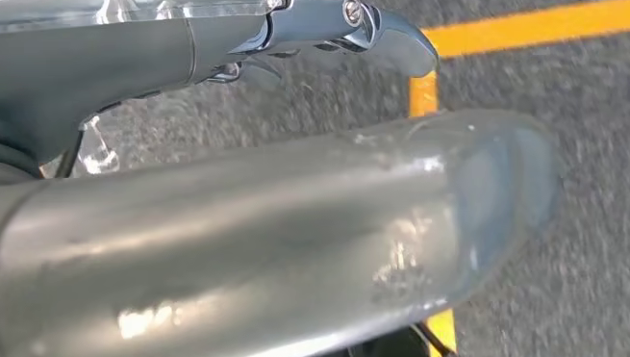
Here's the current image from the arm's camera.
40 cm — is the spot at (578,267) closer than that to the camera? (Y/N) Y
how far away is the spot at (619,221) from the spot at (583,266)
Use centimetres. A string stretched from the spot at (583,266) to the spot at (619,221) would measure 4.0 cm.
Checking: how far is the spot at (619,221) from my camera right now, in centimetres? In camera coordinates, the spot at (619,221) has a depth of 28.7 cm.
